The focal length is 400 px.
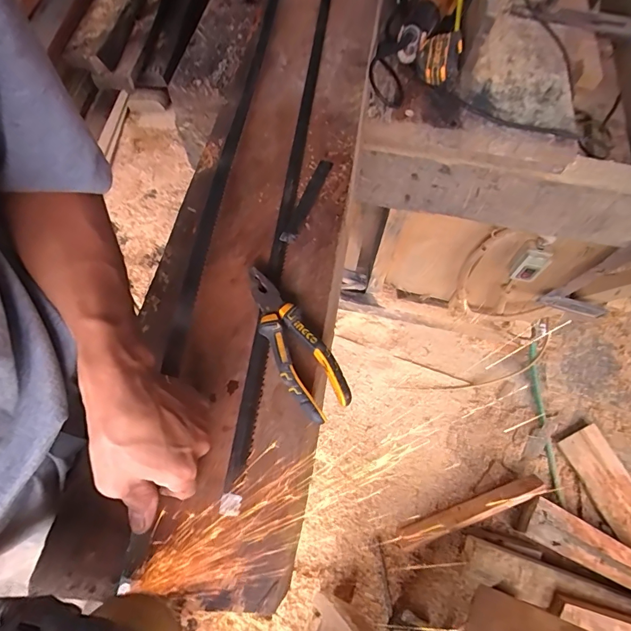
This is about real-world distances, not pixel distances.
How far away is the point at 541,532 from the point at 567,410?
1.259ft

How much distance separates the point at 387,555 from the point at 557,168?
1030 mm

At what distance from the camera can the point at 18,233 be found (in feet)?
1.03

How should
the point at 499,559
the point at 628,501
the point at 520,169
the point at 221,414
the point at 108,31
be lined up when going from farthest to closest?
the point at 108,31
the point at 628,501
the point at 499,559
the point at 520,169
the point at 221,414

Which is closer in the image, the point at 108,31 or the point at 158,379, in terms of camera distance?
the point at 158,379

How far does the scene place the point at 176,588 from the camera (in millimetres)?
320

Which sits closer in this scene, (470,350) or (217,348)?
(217,348)

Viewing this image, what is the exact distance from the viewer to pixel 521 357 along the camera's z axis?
1296mm

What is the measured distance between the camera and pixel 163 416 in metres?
0.31

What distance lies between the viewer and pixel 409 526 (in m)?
1.12

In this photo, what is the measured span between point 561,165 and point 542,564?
985mm

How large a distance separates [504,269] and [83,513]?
3.312ft

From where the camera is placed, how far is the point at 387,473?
1192mm

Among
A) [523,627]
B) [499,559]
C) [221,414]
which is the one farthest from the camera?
[499,559]

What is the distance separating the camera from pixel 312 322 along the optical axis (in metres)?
0.43

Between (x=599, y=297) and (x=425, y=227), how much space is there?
49.7 cm

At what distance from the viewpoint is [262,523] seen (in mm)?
335

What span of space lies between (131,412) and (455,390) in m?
1.16

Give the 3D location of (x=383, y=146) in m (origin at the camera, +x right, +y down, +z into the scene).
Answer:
(0.122, -0.303, 0.708)

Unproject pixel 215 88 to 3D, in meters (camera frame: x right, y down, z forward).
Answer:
(-0.176, -0.397, 0.693)

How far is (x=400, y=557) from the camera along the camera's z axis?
1085 millimetres

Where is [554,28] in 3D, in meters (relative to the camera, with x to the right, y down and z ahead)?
(0.464, -0.558, 0.771)

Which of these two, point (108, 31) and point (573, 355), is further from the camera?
point (108, 31)
